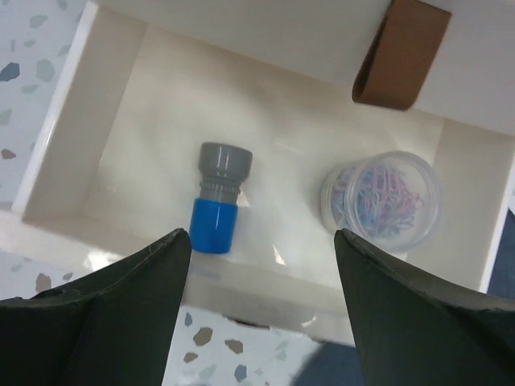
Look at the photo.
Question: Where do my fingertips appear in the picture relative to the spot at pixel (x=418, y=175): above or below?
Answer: In the picture, the fingertips are below the spot at pixel (x=418, y=175).

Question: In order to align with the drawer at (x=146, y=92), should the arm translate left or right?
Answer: From what I can see, left.

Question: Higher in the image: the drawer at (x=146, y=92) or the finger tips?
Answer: In the image, the drawer at (x=146, y=92) appears higher than the finger tips.

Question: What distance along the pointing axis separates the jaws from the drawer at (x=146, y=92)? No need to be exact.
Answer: Approx. 10 cm.

